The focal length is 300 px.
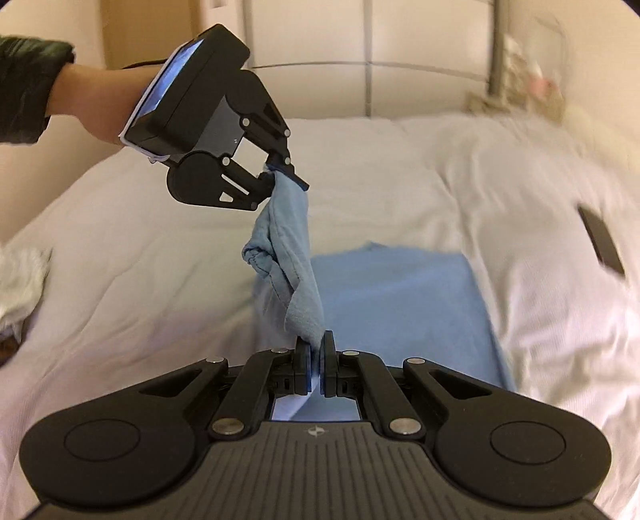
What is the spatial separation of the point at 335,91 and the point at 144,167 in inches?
56.32

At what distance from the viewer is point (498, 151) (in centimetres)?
56.0

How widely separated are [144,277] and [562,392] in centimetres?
59.4

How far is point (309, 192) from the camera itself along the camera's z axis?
57.5 centimetres

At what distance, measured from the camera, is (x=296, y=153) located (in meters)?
0.739

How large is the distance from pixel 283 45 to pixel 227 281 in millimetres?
1818

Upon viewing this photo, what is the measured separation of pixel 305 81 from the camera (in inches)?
64.40

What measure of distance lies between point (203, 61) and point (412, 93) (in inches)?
76.42

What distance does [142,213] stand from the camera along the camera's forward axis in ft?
1.777

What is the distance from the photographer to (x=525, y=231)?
0.395 meters

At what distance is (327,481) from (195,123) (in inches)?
6.92

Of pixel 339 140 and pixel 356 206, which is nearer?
pixel 356 206

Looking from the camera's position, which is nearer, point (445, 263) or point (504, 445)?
point (504, 445)

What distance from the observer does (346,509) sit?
3.6 centimetres

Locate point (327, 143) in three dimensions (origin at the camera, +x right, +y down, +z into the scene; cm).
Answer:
(0.9, -37.7, 79.0)

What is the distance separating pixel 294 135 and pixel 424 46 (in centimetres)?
134.3

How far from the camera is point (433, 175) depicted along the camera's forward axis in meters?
0.592

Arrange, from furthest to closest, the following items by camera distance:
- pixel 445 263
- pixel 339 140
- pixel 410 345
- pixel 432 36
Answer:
1. pixel 432 36
2. pixel 339 140
3. pixel 445 263
4. pixel 410 345

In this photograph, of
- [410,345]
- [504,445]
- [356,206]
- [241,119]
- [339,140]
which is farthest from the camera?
[339,140]

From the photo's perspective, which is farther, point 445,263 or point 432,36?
point 432,36

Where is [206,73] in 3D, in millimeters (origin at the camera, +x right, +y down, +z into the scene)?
(-69, -119, 136)

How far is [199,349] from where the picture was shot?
1.031 ft

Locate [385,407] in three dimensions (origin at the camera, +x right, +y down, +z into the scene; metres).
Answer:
(0.015, 0.031, 0.065)
